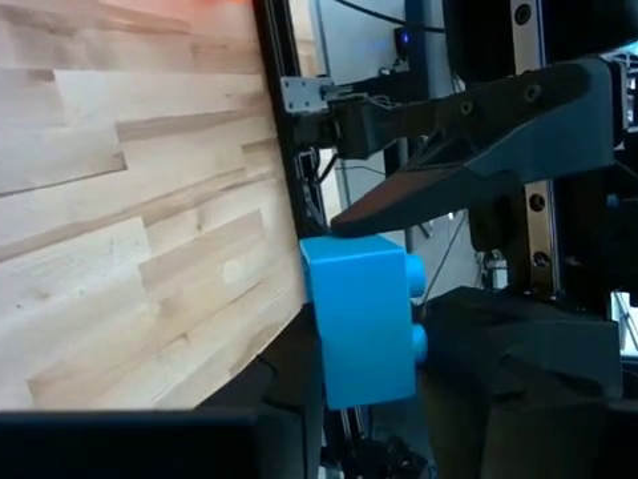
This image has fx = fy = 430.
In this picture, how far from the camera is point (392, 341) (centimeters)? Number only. 8.6
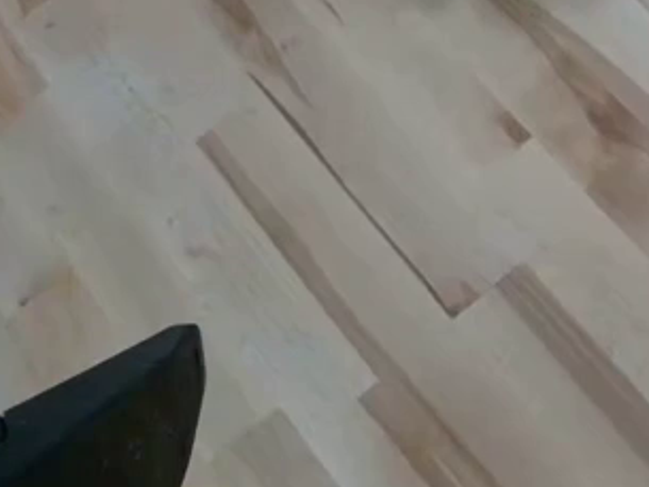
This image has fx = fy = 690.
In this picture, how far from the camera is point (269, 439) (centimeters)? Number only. 32.5
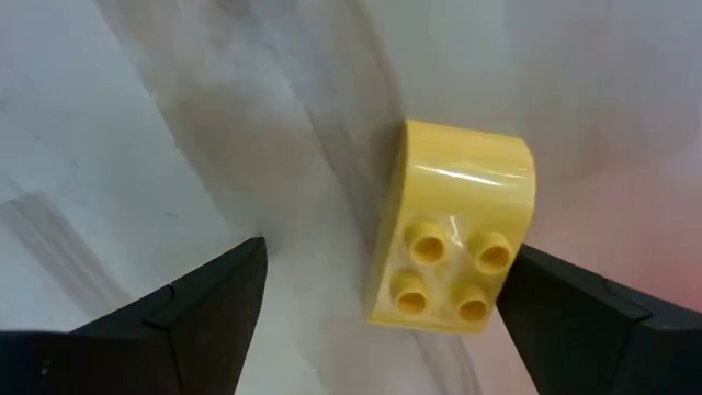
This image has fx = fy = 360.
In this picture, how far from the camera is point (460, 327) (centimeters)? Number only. 9.5
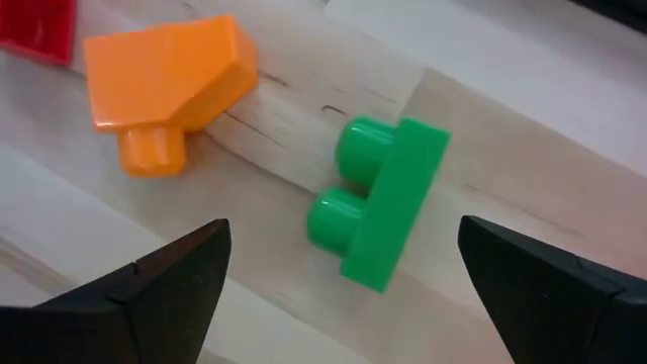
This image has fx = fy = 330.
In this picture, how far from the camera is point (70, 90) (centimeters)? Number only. 16.7
